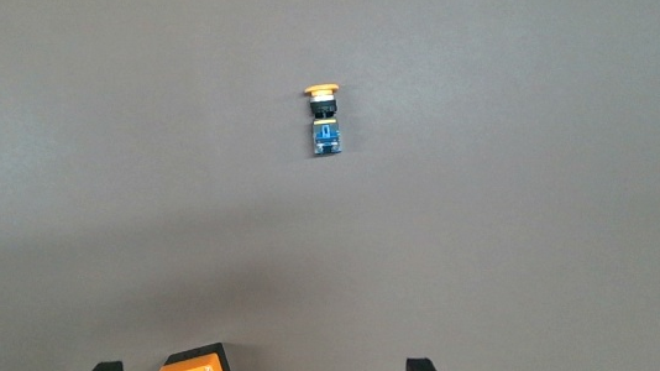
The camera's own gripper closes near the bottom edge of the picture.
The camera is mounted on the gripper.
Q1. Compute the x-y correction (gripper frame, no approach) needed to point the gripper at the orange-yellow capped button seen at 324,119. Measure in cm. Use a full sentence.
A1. The gripper should go 4.5 centimetres to the right and 10.0 centimetres up.

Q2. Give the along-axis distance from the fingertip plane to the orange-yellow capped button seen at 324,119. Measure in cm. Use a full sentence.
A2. Projected onto the approach axis, the distance from the fingertips to the orange-yellow capped button seen at 324,119 comes to 38.5 centimetres.

